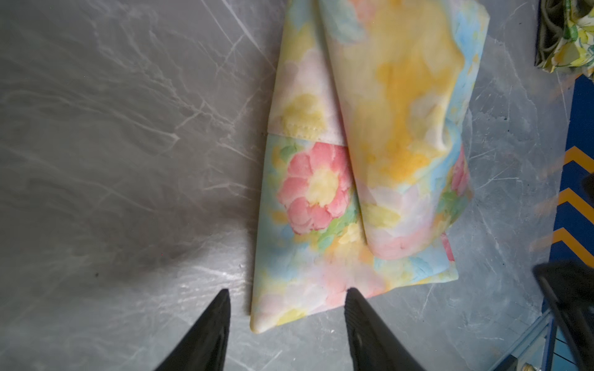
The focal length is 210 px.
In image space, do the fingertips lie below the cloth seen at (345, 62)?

Yes.

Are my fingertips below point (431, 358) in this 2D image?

No.

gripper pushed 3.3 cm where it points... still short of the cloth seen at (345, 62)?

Yes.

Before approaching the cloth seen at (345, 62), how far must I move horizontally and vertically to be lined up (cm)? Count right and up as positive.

(+3, +9)

